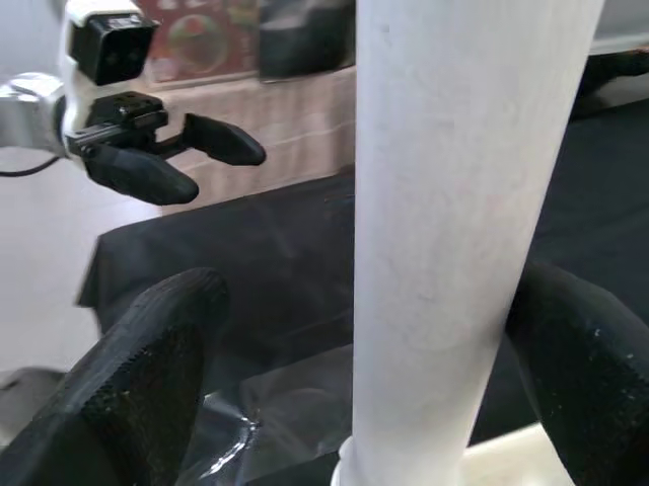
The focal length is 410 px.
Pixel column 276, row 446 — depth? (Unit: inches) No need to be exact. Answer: 10 inches
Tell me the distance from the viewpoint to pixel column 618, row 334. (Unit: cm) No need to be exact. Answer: 7 centimeters
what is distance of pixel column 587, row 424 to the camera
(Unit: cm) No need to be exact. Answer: 7 centimeters
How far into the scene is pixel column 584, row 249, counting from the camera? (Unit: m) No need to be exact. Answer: 0.39 meters
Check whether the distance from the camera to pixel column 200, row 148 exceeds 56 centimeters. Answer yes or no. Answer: no
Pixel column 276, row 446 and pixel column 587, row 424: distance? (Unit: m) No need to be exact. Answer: 0.22 meters
